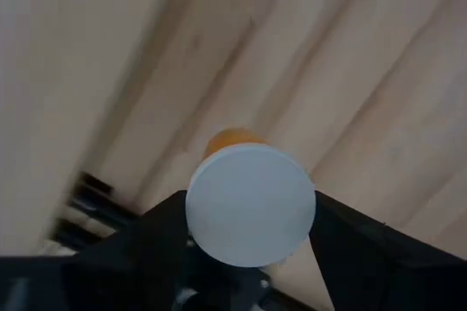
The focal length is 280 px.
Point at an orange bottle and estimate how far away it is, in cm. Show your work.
Pixel: (250, 203)
Edges: (193, 175), (309, 232)
Size in the image = √((309 - 193)² + (232 - 175)²) = 129 px
Real size ≈ 4.5 cm
Depth = focal length × real size / size in the image = 280 × 4.5 / 129 = 9.8 cm
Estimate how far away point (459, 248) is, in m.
0.348
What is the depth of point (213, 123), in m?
0.309
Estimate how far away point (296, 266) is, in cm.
36.1
